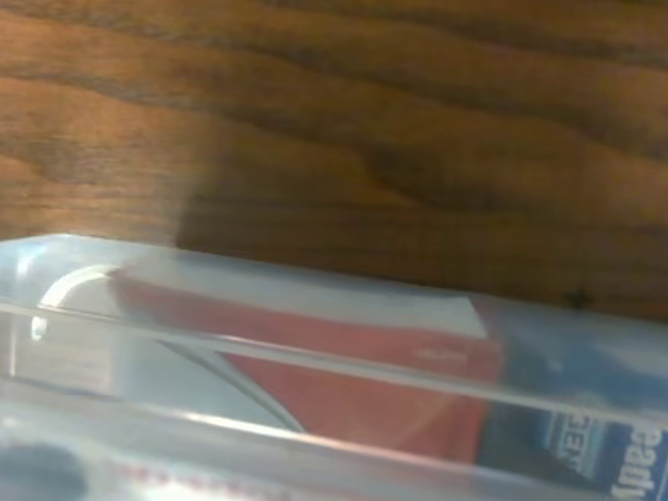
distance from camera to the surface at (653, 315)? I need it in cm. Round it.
12 cm

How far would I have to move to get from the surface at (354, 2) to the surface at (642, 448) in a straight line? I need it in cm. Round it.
10 cm

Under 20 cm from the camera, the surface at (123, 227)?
Yes

